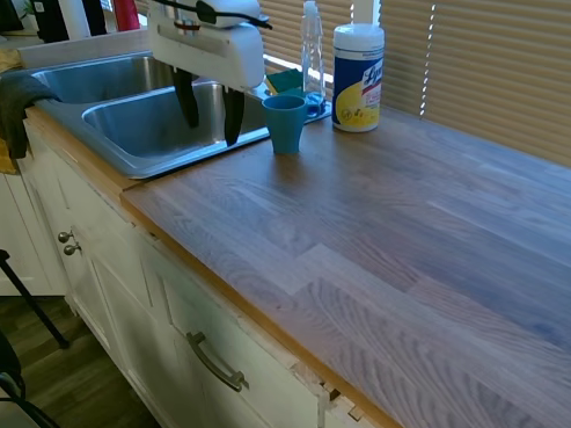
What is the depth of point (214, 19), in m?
0.527
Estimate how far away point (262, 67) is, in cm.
57.5
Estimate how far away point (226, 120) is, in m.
0.632
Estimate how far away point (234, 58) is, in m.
0.553
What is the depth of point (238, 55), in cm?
54.3
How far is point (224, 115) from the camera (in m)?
0.631
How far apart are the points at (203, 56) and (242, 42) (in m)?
0.079
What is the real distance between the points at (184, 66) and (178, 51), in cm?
2.1
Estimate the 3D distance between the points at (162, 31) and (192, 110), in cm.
11.7
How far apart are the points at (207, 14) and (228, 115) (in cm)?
13.7
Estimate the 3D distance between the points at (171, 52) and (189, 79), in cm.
4.5
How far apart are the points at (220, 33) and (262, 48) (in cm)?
5.4
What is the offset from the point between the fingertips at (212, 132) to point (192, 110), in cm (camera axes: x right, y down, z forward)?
-3.1, -3.4, 0.5
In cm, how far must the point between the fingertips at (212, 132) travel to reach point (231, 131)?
5.6
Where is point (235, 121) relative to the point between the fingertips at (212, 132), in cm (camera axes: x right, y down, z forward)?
4.3, -1.0, -4.7
